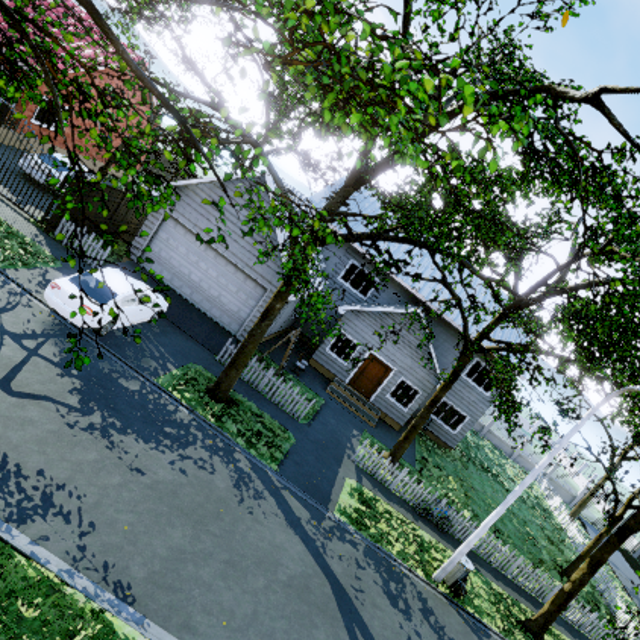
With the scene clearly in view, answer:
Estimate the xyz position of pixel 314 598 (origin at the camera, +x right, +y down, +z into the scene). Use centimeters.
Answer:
(-12, 659, 1083)

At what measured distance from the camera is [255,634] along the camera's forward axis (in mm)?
9050

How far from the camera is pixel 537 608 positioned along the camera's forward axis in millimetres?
16873

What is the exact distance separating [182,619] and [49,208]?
16.5 m

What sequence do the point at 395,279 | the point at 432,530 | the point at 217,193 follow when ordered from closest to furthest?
the point at 432,530 → the point at 217,193 → the point at 395,279

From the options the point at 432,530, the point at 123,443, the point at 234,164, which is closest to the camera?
the point at 234,164

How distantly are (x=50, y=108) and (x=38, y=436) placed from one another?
22.3ft

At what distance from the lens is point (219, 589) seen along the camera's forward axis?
958 cm

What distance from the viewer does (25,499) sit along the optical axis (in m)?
9.12

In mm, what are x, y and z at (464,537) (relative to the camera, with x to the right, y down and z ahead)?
(6033, 9077, 18615)

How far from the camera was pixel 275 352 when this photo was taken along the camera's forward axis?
24.0m

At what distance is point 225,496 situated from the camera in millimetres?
12359

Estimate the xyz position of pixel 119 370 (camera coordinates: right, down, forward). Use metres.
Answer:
(-5.67, 1.58, 14.82)

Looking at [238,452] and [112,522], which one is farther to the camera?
[238,452]

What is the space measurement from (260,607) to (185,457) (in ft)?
14.9

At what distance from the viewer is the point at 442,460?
84.1 feet

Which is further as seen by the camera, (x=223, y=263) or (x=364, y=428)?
(x=364, y=428)

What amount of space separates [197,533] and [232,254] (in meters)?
12.4

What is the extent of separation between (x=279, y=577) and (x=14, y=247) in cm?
1366

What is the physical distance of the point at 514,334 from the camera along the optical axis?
28.3 m

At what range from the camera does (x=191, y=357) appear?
1823 centimetres

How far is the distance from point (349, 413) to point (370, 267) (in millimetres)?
8825
